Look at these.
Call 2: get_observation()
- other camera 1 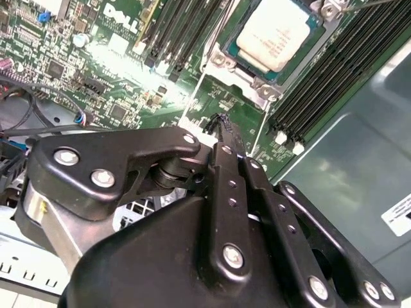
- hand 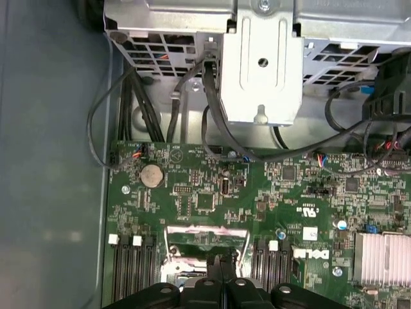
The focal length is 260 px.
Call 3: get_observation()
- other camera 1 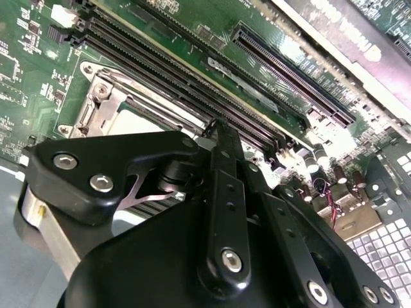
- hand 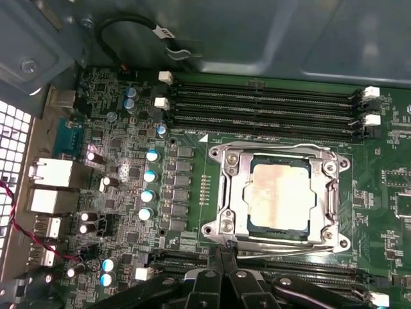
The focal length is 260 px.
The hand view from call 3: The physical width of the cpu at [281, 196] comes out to 49 mm.
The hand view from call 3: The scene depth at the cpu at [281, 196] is 175 mm.
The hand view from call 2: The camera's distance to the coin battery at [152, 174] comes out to 225 mm.
